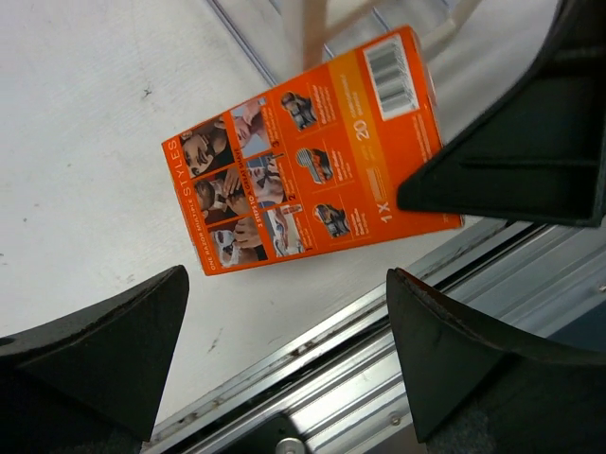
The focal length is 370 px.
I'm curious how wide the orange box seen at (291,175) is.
That'd be about 9.7 centimeters.
